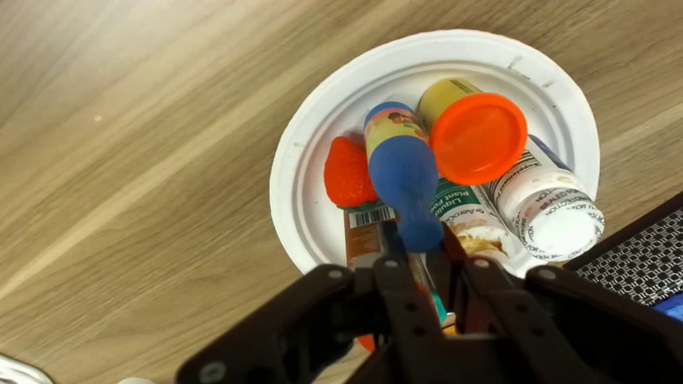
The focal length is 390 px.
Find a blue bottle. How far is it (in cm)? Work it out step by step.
Pixel: (403, 165)
Edges: (372, 184), (437, 170)
Size in pixels = sqrt((437 - 372)**2 + (184 - 170)**2) = 66 px
True size ~ 3.0 cm
Depth = focal length * true size / size in pixels = 390 * 3.0 / 66 = 17.7 cm
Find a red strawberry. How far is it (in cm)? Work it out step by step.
Pixel: (347, 173)
Edges: (337, 137), (355, 208)
Size in pixels = sqrt((355 - 337)**2 + (208 - 137)**2) = 73 px
True size ~ 4.7 cm
Depth = focal length * true size / size in pixels = 390 * 4.7 / 73 = 25.1 cm
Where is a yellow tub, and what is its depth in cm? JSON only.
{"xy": [475, 138], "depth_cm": 20.6}
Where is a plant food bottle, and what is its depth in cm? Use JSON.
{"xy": [462, 205], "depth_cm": 22.8}
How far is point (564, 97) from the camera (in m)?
0.231
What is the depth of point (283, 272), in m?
0.321
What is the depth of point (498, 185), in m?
0.231
